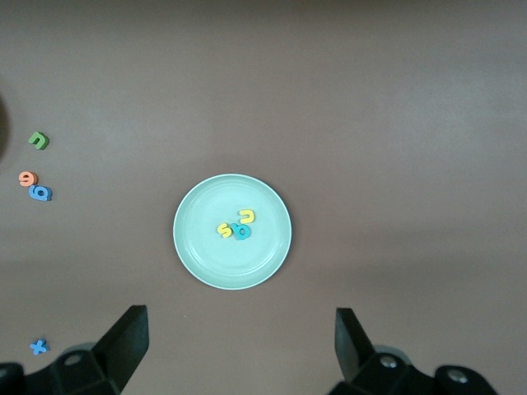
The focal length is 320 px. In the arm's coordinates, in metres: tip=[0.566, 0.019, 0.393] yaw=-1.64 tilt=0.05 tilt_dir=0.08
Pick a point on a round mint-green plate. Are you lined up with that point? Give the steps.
Round mint-green plate: pixel (229, 262)
Going straight down, the gripper lands at: (259, 218)
Error right in the image ≈ -0.054 m
Error up in the image ≈ -0.079 m
Image right, in the arm's axes = (cos(yaw), sin(yaw)) = (cos(-1.64), sin(-1.64)) = (-0.069, -0.998)
Image up, in the arm's axes = (-sin(yaw), cos(yaw)) = (0.998, -0.069)
Move = error right × image right + error up × image up = -0.054 × (-0.069, -0.998) + (-0.079) × (0.998, -0.069) = (-0.075, 0.059) m
Target = tip + move = (0.566, 0.019) + (-0.075, 0.059) = (0.491, 0.078) m
Length of the move = √((-0.075)² + 0.059²) = 0.095 m
Lined up (within 0.02 m)? 0.095 ≥ 0.02, so no
